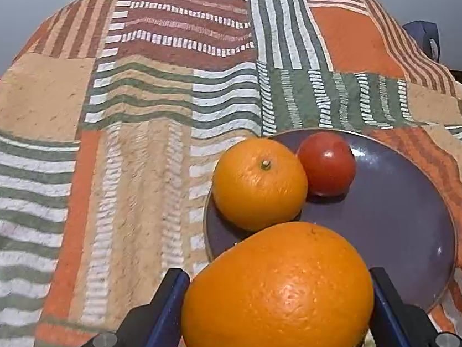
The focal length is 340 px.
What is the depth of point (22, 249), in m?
0.202
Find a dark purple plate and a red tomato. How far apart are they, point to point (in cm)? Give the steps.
Dark purple plate: pixel (392, 213), depth ≈ 26.7 cm
Red tomato: pixel (327, 161), depth ≈ 25.2 cm
Difference in the image plane ≈ 6.9 cm
Depth difference = 26.7 − 25.2 = 1.5 cm
Distance = √(difference in the image plane² + depth difference²) = √(6.9² + 1.5²) = 7.1 cm
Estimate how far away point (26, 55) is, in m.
0.292
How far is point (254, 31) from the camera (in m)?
0.424
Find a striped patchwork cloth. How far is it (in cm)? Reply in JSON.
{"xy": [60, 208], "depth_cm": 24.1}
